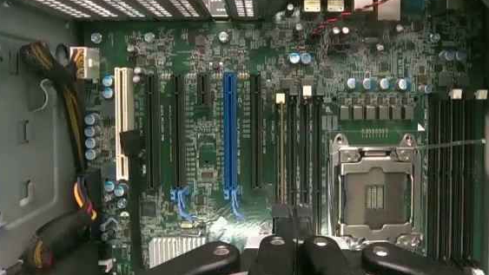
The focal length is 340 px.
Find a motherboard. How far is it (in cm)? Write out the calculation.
Pixel: (352, 121)
Edge pixels: (88, 147), (482, 123)
Size in pixels = sqrt((482 - 88)^2 + (147 - 123)^2) = 395 px
Actual size ≈ 31.6 cm
Distance = focal length * actual size / size in pixels = 340 * 31.6 / 395 = 27.2 cm
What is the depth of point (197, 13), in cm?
25.1
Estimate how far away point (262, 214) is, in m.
0.276
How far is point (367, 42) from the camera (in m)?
0.274
